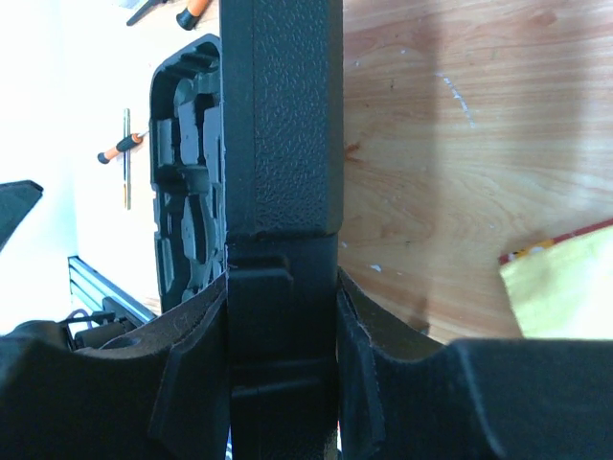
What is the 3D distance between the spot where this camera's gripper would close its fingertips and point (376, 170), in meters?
0.097

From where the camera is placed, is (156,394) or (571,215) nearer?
(156,394)

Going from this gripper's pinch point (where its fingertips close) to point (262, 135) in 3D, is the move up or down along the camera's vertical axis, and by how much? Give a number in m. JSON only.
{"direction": "up", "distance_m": 0.044}

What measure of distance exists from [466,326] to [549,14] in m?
0.142

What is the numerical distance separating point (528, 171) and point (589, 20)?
0.059 m

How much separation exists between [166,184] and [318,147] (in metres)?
0.256

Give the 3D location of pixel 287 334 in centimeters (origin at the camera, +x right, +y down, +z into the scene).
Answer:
(-0.5, 3.1, 10.7)

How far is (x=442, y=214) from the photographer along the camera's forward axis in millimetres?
189

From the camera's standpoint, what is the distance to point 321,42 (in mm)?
99

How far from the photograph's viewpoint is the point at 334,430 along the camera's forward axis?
11.2 cm

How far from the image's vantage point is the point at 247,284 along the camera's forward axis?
10.3 cm

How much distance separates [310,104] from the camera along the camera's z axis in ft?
0.329

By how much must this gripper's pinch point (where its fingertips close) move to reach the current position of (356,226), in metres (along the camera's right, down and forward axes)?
(0.039, -0.020, 0.080)

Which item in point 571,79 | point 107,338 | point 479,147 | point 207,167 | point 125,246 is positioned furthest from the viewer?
point 125,246

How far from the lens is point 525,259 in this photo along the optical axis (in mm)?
156

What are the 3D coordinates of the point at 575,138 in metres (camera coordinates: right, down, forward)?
(0.109, -0.036, 0.148)

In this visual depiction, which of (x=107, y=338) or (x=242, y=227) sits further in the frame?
(x=107, y=338)

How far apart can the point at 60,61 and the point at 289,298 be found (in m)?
0.740

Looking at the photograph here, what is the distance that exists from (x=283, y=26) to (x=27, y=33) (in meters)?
0.725

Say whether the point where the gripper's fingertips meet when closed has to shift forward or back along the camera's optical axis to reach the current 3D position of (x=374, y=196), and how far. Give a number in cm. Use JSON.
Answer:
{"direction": "forward", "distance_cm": 6.8}

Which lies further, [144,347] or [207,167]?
[207,167]

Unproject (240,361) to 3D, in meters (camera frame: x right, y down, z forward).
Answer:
(-0.018, 0.039, 0.107)

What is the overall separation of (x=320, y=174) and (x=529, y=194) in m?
0.111

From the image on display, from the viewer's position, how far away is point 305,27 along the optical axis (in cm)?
9.8

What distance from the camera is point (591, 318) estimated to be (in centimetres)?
14.2

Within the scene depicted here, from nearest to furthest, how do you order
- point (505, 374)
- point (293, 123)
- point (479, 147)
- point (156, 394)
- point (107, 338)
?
point (505, 374)
point (156, 394)
point (293, 123)
point (479, 147)
point (107, 338)

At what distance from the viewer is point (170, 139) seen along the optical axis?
12.19 inches
